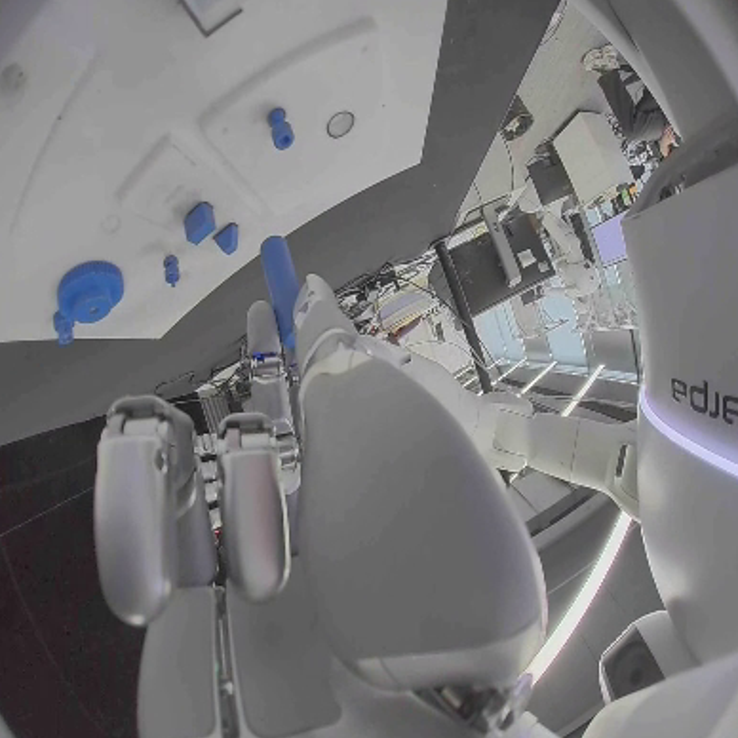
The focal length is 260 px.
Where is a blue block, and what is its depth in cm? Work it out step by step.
Location: (200, 221)
Opposite edges: (199, 202), (199, 242)
Apparent size = 242 − 202 = 40 px
Physical size ≈ 2.5 cm
Depth = focal length × physical size / apparent size = 260 × 2.5 / 40 = 16.2 cm
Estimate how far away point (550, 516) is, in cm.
260.6
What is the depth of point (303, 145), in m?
0.155
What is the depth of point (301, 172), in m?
0.181
